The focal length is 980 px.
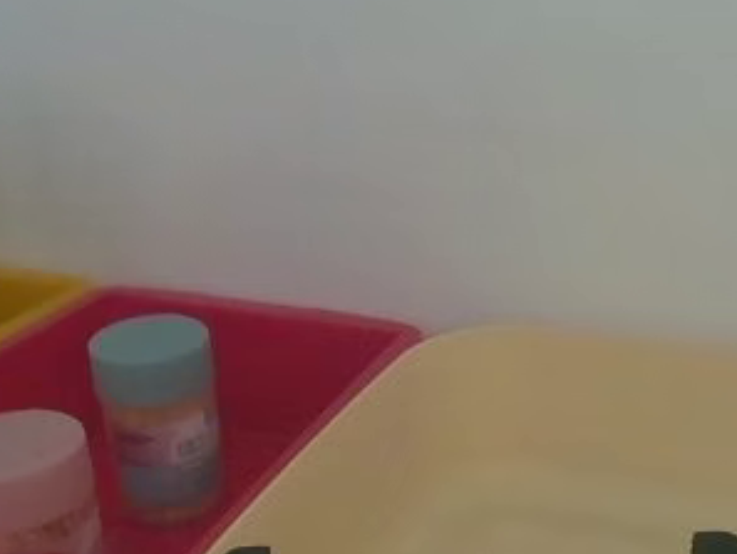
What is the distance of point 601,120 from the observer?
402 millimetres

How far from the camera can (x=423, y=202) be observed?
17.54 inches

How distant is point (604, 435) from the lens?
0.423 metres

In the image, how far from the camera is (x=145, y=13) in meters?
0.468

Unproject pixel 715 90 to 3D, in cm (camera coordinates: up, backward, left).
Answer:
(7.2, -37.9, -13.5)

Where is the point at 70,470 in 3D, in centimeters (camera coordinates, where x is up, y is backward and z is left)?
(-6.4, -32.5, 9.8)

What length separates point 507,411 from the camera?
435 mm

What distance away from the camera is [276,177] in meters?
0.470

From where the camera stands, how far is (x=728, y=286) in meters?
0.403

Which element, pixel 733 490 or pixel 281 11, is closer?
pixel 733 490

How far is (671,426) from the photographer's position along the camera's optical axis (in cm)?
40.9

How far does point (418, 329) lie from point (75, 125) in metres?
0.198

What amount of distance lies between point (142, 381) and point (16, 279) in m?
0.173

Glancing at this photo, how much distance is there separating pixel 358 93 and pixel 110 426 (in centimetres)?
17.7

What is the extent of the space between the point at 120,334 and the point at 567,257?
0.635 ft

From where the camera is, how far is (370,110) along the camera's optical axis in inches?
17.34

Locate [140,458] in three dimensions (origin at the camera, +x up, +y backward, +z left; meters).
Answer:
(-0.075, -0.405, 0.094)

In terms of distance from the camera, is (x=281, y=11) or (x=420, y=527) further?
(x=281, y=11)

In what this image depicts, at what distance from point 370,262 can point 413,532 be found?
13.1cm

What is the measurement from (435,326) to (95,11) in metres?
0.215
